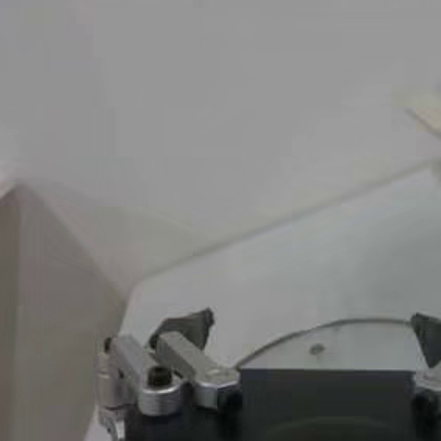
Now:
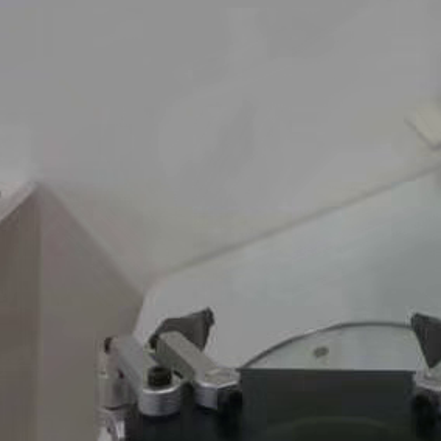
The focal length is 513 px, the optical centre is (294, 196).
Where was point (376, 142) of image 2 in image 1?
[367, 137]
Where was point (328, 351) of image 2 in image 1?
[324, 349]
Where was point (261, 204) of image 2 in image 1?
[250, 201]
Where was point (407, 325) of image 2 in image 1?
[406, 322]
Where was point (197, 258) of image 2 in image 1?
[185, 256]
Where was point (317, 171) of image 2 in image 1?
[307, 167]
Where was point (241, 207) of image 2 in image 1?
[230, 204]
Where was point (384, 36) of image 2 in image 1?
[376, 30]
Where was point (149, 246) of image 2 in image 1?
[135, 244]
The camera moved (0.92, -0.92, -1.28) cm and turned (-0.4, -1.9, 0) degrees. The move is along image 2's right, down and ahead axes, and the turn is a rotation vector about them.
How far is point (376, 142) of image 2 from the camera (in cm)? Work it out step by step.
Same point in image 1: (367, 137)
Lens distortion: small
Corrected for the turn = (367, 137) rotated by (0.4, 1.9, 0) degrees = (385, 133)
Disparity in x = 385 - 376 = 9 px, too small to triangulate
Depth ≈ 69.6 cm
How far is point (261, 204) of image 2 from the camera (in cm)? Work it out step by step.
Same point in image 1: (250, 201)
Lens distortion: small
Corrected for the turn = (250, 201) rotated by (0.4, 1.9, 0) degrees = (267, 197)
Disparity in y = 197 - 204 = -7 px, too small to triangulate
Depth ≈ 72.1 cm
